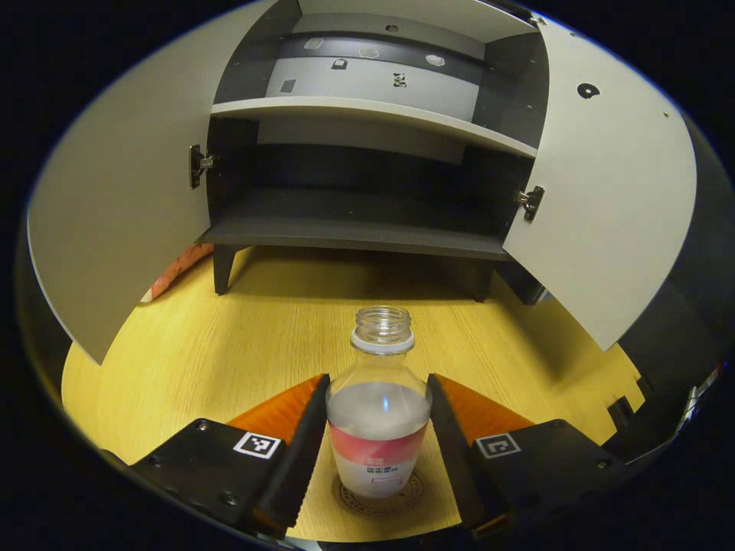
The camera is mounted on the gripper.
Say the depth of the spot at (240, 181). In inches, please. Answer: Maybe 14.2 inches.
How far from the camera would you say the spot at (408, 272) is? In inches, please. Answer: The depth is 16.8 inches.
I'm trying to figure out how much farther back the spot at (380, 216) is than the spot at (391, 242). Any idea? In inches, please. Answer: 2.6 inches more distance.
